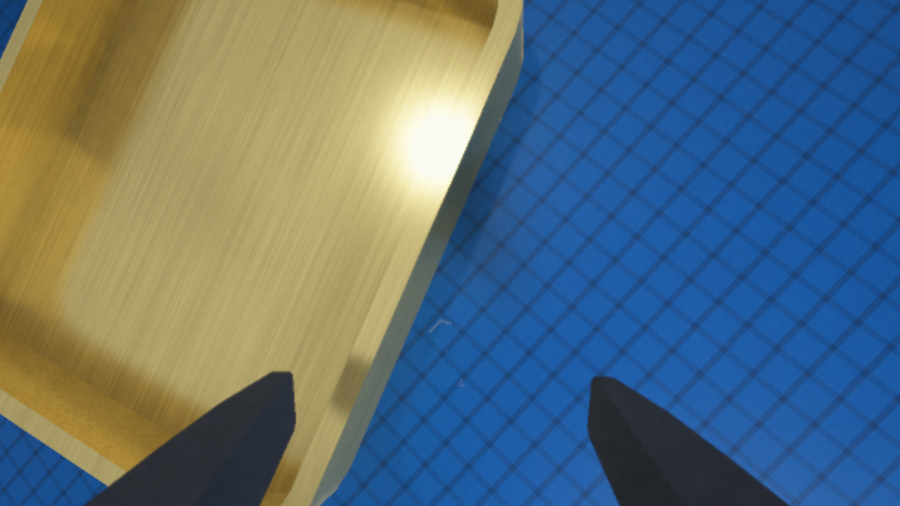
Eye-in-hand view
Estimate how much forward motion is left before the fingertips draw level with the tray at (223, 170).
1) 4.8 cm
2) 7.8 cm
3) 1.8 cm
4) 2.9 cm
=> 2
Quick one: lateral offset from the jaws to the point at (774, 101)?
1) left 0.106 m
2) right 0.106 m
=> 2
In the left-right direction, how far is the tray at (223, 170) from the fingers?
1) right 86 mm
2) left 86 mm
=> 2
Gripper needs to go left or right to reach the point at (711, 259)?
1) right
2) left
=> 1
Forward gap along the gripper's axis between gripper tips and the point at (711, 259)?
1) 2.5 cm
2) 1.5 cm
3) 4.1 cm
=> 3
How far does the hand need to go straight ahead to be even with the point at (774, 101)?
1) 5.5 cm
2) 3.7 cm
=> 1
